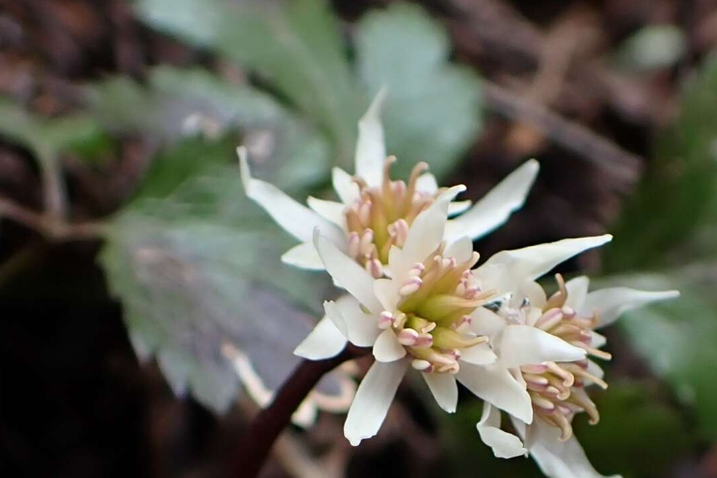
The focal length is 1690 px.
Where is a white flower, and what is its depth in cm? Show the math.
Location: (437, 319)
Opposite edges: (303, 341), (609, 237)
Size in the image = sqrt((609 - 303)^2 + (341 - 237)^2) = 323 px
Physical size: about 1.5 cm
Depth = focal length * physical size / size in the image = 1690 * 1.5 / 323 = 7.8 cm
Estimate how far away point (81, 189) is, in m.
0.117
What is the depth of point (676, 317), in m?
0.116
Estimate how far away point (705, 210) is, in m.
0.119
